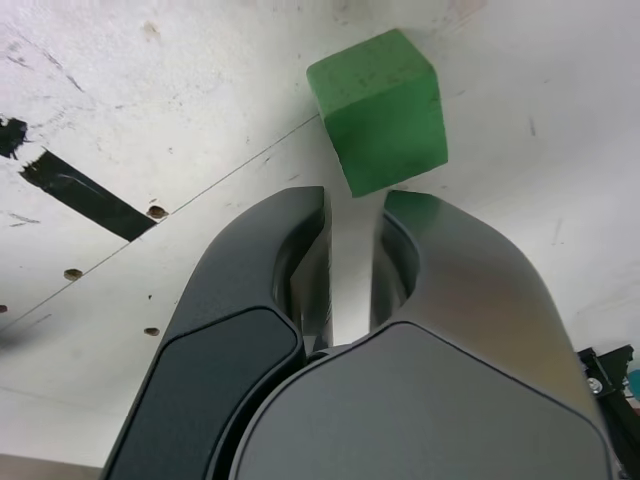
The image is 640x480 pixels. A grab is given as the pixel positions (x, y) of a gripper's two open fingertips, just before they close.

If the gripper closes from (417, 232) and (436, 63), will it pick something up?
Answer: No

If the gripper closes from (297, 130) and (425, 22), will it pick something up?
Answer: Yes

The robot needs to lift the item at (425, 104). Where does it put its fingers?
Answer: [[294, 132], [441, 68]]

